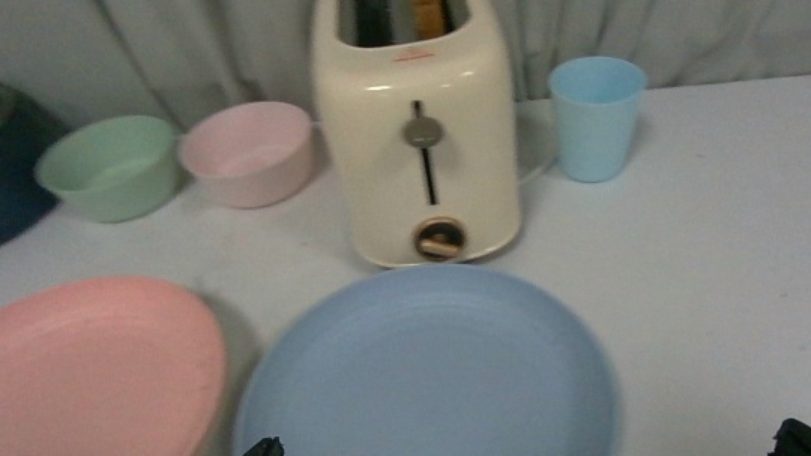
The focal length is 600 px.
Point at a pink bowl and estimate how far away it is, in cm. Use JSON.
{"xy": [248, 153], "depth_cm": 58.1}
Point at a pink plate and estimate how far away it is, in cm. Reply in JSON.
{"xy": [101, 374], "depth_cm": 42.4}
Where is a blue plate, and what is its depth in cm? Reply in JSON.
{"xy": [439, 401], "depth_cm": 38.3}
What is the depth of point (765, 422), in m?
0.362
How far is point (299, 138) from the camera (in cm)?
56.1
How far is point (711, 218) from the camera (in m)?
0.480
